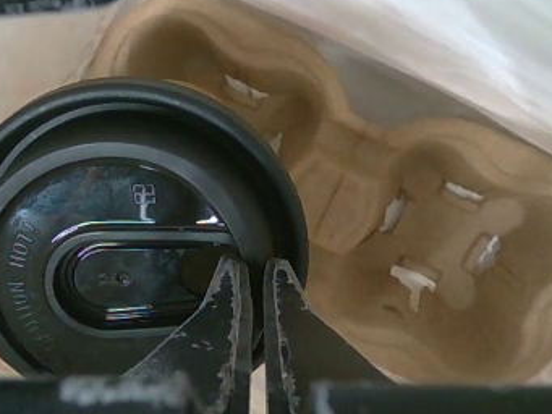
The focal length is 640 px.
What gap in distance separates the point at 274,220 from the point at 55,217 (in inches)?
2.02

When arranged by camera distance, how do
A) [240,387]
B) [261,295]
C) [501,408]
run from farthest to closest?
[261,295] > [240,387] > [501,408]

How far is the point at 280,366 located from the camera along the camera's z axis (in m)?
0.085

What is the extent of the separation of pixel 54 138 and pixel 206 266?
0.046 meters

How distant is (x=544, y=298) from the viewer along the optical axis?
247mm

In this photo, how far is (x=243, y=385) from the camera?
3.19 inches

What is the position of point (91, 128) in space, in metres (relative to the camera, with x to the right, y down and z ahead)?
(-0.042, -0.018, 0.142)

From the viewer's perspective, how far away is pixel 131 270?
0.152 m

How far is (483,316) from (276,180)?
5.90 inches

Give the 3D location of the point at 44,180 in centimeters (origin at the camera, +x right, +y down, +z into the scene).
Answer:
(-5.2, -0.6, 14.0)

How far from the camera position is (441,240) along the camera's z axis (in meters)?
0.270

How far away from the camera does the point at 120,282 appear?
0.153 m

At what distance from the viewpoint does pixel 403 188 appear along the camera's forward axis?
271 mm

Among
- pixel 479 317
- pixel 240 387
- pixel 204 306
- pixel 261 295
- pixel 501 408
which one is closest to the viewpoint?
pixel 501 408

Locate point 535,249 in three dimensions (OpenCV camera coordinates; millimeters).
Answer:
(102, 17, 251)

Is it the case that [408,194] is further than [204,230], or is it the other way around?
[408,194]

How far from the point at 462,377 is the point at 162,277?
0.527ft

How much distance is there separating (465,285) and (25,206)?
0.190 metres

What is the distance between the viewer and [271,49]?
24.7 centimetres

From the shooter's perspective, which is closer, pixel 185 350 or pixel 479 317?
pixel 185 350

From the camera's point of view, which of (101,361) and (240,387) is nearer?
(240,387)

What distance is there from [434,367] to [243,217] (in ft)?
0.519

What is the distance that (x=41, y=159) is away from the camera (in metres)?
0.137
